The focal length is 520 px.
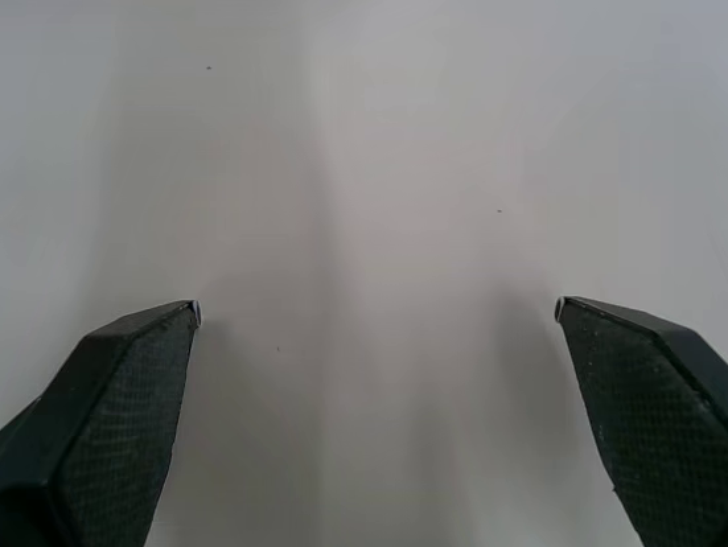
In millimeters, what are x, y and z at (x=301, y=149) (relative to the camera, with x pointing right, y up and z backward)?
(-15, 30, -129)

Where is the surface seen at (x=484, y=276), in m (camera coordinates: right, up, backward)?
(0.027, -0.001, -0.116)

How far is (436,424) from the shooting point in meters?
0.102

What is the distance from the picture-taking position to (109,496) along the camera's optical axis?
6.4cm

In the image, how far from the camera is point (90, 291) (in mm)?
107

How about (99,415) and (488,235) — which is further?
(488,235)

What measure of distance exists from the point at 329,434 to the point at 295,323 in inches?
0.93

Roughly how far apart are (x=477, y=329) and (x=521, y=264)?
2.0cm

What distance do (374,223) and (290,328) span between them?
3.2cm

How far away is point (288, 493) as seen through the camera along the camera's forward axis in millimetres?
94

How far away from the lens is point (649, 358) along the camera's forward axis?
7.2cm

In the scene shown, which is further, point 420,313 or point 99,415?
point 420,313

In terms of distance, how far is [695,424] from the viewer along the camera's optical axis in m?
0.064

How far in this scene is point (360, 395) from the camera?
0.336 feet

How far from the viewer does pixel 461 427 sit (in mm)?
102

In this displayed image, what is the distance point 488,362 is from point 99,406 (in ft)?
0.239

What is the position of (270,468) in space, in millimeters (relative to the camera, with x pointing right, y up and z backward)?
(-18, -36, -95)

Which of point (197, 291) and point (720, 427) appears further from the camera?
point (197, 291)

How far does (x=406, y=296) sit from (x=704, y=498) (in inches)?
2.52

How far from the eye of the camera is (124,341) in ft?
0.233
